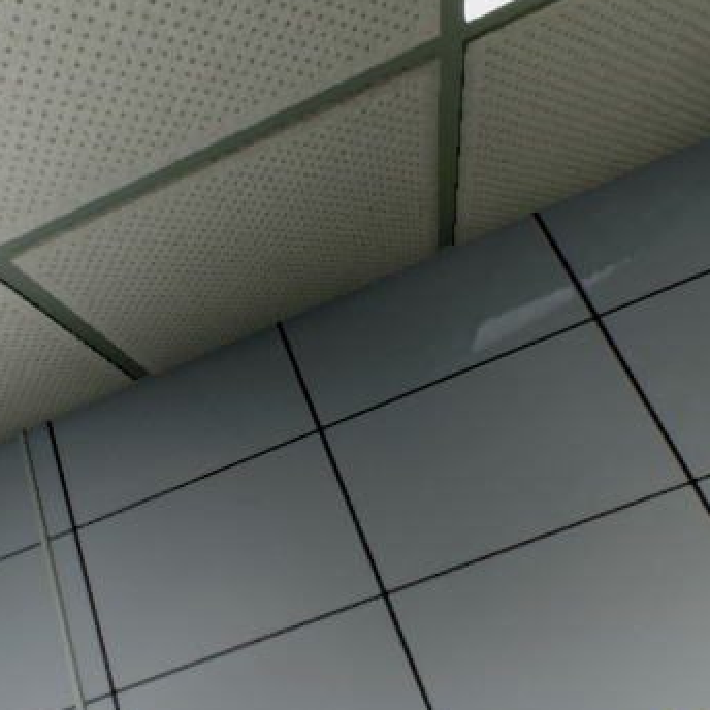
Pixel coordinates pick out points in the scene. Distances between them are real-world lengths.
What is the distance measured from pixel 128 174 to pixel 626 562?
1.47 meters

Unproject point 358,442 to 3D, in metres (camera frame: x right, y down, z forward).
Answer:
(0.00, 0.26, 1.89)

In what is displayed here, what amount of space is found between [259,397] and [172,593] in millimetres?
627

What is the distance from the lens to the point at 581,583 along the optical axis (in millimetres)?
1712

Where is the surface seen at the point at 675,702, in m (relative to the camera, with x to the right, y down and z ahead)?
(0.73, 0.82, 1.60)

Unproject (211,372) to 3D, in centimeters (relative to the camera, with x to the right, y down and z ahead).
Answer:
(-46, 6, 201)

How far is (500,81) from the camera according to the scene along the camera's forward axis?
4.89 ft

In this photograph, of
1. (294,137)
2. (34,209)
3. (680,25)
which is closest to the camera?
(34,209)

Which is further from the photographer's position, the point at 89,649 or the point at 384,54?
the point at 89,649

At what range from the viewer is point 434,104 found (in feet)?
4.80

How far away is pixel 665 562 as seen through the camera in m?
1.71

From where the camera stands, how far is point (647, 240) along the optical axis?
201cm

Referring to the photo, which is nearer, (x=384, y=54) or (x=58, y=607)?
(x=384, y=54)

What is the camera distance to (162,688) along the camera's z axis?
1.70 meters

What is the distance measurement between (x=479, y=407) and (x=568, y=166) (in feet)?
2.24

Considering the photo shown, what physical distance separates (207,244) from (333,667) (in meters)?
1.13

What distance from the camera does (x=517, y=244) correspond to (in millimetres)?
2052

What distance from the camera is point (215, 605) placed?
177 cm

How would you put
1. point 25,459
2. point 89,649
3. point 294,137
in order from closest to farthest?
1. point 294,137
2. point 89,649
3. point 25,459

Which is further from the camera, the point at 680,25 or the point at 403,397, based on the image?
the point at 403,397

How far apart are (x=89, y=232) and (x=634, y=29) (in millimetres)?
1202

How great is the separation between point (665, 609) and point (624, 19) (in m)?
1.31

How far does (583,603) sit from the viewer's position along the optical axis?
169 cm
